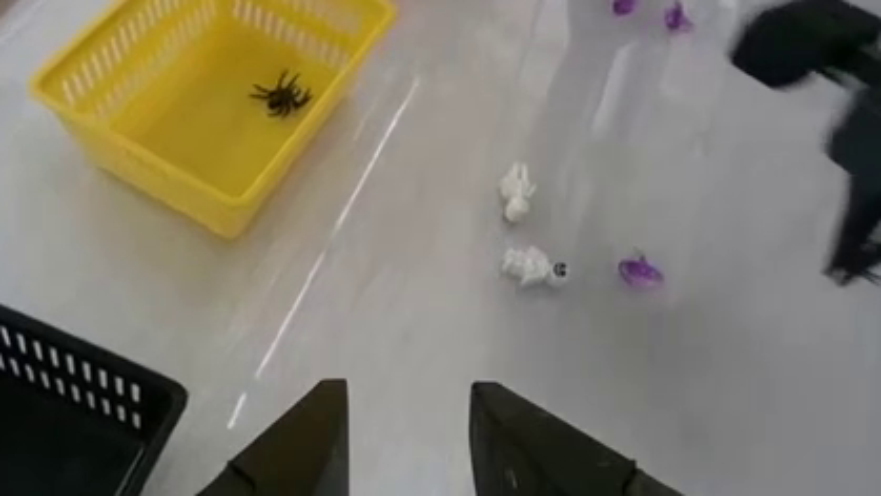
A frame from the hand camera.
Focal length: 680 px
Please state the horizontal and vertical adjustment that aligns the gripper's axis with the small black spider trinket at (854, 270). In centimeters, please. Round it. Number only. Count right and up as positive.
(22, -4)
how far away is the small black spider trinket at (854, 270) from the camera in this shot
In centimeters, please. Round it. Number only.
31
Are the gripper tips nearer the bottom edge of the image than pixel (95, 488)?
no
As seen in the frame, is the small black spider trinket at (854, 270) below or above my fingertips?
above
